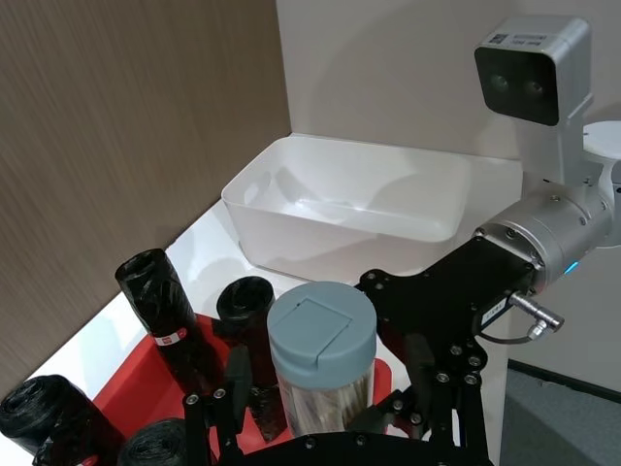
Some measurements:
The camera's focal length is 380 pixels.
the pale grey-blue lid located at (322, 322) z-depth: 169 millimeters
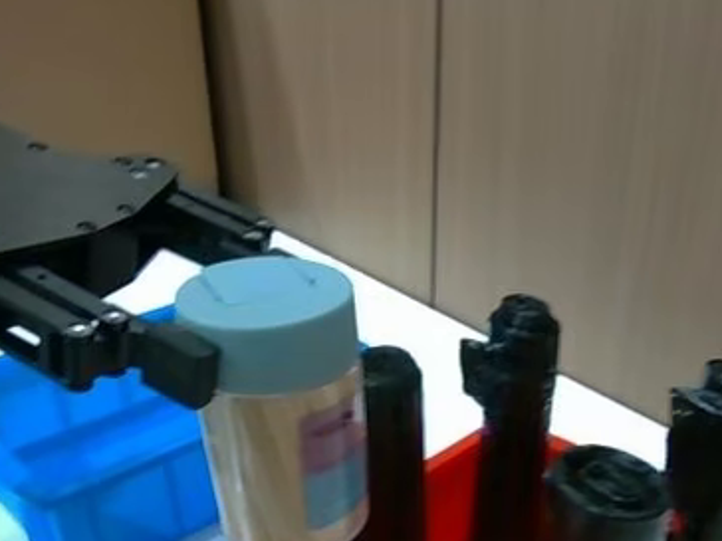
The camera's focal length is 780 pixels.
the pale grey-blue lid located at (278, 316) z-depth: 201 millimeters
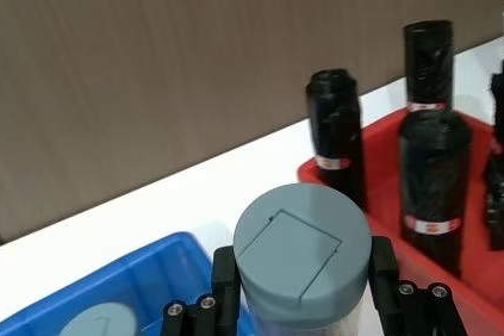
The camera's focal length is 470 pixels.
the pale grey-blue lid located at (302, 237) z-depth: 175 millimeters
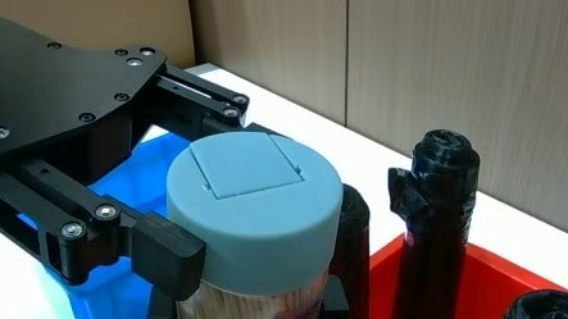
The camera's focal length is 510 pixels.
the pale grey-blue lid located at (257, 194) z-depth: 126 millimeters
